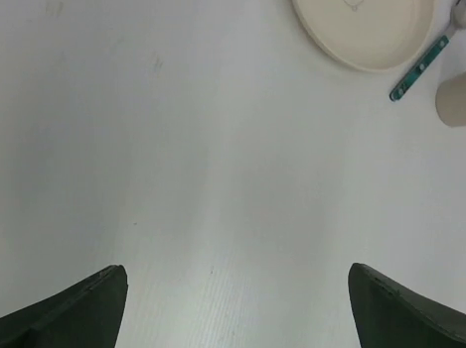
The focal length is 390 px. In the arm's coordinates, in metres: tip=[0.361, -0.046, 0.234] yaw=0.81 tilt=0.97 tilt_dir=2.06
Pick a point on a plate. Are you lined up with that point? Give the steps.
Plate: at (373, 28)
Where the gripper would land if lowered vertically: (139, 251)
Offset right in the image ≈ 0.259 m
Offset up in the image ≈ 0.252 m
Image right, in the arm's axes = (cos(yaw), sin(yaw)) = (cos(0.81), sin(0.81)) = (0.689, 0.724)
Image up, in the arm's axes = (-sin(yaw), cos(yaw)) = (-0.724, 0.689)
Move = offset right · image right + offset up · image up = 0.259 · (0.689, 0.724) + 0.252 · (-0.724, 0.689) = (-0.004, 0.361) m
New position = tip + move = (0.361, -0.046) + (-0.004, 0.361) = (0.357, 0.315) m
Length of the move = √((-0.004)² + 0.361²) = 0.361 m
Lined up (within 0.02 m)? 0.361 ≥ 0.02, so no
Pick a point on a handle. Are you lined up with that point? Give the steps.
Handle: at (419, 67)
Where the gripper would land if lowered vertically: (139, 251)
Offset right in the image ≈ 0.326 m
Offset up in the image ≈ 0.215 m
Image right, in the arm's axes = (cos(yaw), sin(yaw)) = (cos(0.81), sin(0.81)) = (0.689, 0.724)
Image up, in the arm's axes = (-sin(yaw), cos(yaw)) = (-0.724, 0.689)
Move = offset right · image right + offset up · image up = 0.326 · (0.689, 0.724) + 0.215 · (-0.724, 0.689) = (0.069, 0.384) m
New position = tip + move = (0.361, -0.046) + (0.069, 0.384) = (0.430, 0.338) m
Length of the move = √(0.069² + 0.384²) = 0.390 m
Lined up (within 0.02 m)? 0.390 ≥ 0.02, so no
